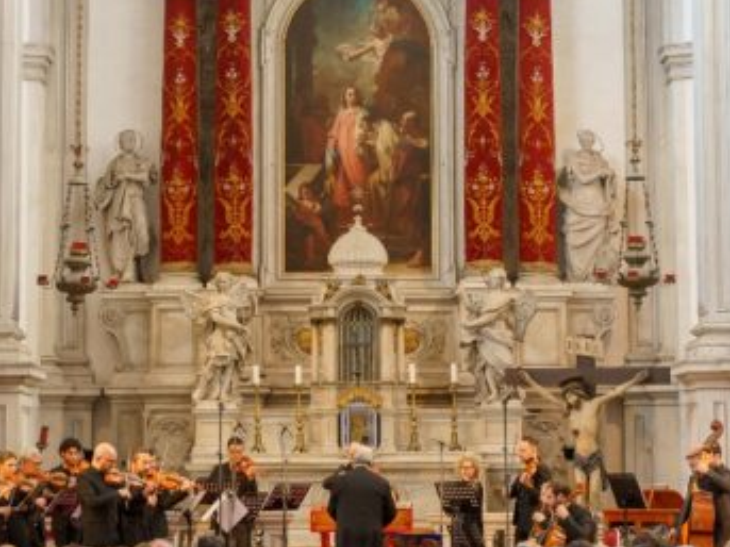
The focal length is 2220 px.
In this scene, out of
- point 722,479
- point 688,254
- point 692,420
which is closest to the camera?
point 722,479

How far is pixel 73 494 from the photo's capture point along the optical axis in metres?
18.0

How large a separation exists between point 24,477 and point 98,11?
11.1m

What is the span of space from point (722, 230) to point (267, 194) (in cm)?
704

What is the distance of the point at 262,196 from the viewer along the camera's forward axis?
91.9ft

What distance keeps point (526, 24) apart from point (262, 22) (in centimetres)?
336

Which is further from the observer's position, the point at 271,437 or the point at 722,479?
the point at 271,437

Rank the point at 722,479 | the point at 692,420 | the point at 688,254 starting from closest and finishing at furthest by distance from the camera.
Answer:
the point at 722,479, the point at 692,420, the point at 688,254

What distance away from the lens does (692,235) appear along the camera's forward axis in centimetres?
2733

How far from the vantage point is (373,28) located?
2821cm

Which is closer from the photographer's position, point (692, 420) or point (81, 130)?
point (692, 420)

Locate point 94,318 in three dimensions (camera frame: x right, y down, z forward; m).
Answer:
(-3.35, 0.55, 27.54)

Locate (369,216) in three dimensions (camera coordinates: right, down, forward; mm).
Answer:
(53, -723, 27897)

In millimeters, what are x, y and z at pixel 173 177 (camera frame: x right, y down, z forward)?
(-2386, -1193, 27609)

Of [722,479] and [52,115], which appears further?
[52,115]

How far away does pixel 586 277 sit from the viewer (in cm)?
2762

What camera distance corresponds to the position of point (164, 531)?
1898 cm

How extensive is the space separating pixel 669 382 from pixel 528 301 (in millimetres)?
1929

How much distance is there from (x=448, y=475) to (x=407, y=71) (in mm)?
5830

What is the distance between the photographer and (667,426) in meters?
26.9

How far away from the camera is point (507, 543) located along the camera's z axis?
24497mm

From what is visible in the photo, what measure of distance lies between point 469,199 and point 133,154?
13.9 feet

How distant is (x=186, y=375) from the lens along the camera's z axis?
26812 millimetres
